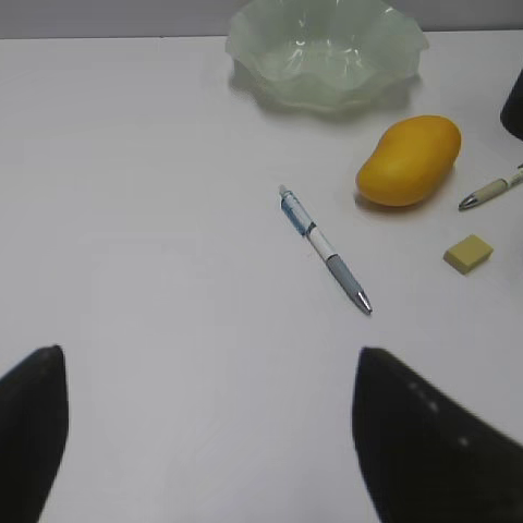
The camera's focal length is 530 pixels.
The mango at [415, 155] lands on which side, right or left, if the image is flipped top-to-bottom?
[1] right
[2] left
[1]
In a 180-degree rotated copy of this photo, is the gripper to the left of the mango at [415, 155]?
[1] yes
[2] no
[2]
